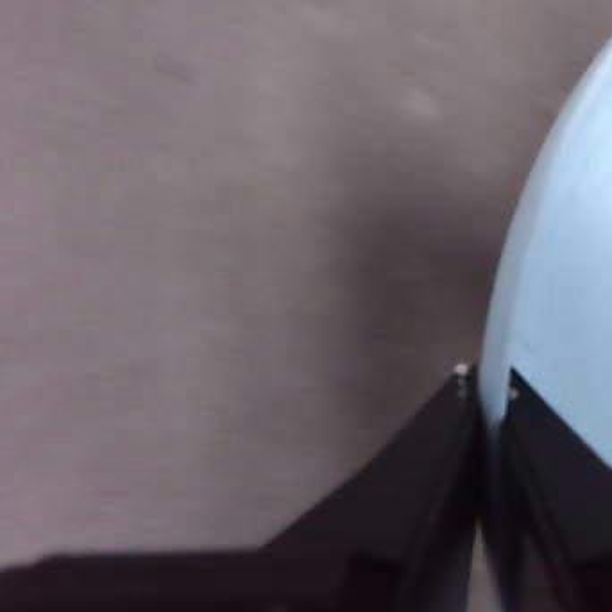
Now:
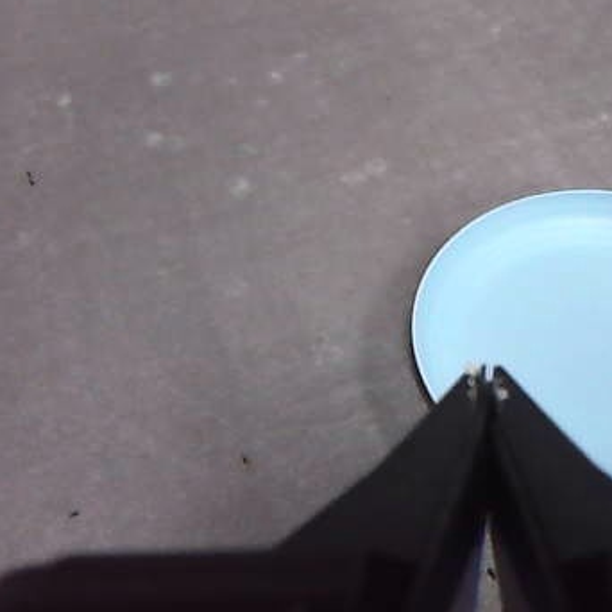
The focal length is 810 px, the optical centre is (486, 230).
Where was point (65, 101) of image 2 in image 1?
out of view
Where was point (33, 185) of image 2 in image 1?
[185, 96]
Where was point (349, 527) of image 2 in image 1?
on the gripper
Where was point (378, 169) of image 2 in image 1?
hidden
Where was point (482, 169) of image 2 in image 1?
out of view
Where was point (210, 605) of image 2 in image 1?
on the gripper
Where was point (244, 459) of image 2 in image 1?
hidden
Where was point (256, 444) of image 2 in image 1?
hidden
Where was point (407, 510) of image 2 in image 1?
on the gripper
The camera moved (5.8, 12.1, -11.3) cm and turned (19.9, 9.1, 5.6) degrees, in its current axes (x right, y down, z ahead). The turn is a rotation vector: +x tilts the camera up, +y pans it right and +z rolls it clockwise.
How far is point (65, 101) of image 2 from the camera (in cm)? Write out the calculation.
Match in image 1: out of view, so can't triangulate
Estimated depth ≈ 57.1 cm
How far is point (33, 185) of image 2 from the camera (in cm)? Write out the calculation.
Match in image 1: (185, 96)
Lens distortion: small
With the camera's turn undone = (185, 96) rotated by (-19.9, -9.1, -5.6) degrees = (25, 421)
Shift in y = 421 - 185 = 236 px
Pixels from centre = 421 - 230 = 191 px
Depth = (focal length · move down - pixels from centre · move ahead) / shift = (810 · 12.1 - 191 · (-11.3)) / 236 = (9801 - (-2158.3)) / 236 = 11959.3 / 236 = 50.7 cm
